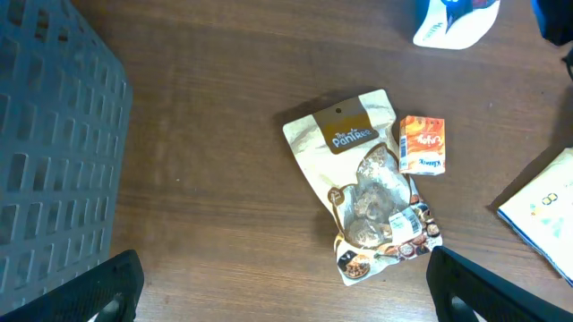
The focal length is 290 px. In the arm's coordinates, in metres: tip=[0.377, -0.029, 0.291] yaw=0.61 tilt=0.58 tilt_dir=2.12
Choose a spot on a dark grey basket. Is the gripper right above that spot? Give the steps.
Dark grey basket: pixel (66, 93)
Where the gripper would land: (277, 214)
Error right in the image ≈ -0.188 m
Error up in the image ≈ 0.112 m
Image right, in the arm's axes = (cos(yaw), sin(yaw)) = (cos(0.61), sin(0.61)) = (0.820, 0.573)
Image up, in the arm's axes = (-sin(yaw), cos(yaw)) = (-0.573, 0.820)
Move = error right * image right + error up * image up = -0.188 * (0.820, 0.573) + 0.112 * (-0.573, 0.820) = (-0.218, -0.016) m
Goal = tip + move = (0.377, -0.029) + (-0.218, -0.016) = (0.159, -0.045) m
Length of the move = sqrt((-0.218)^2 + (-0.016)^2) = 0.219 m
Lined up (within 0.02 m)? 0.219 >= 0.02, so no
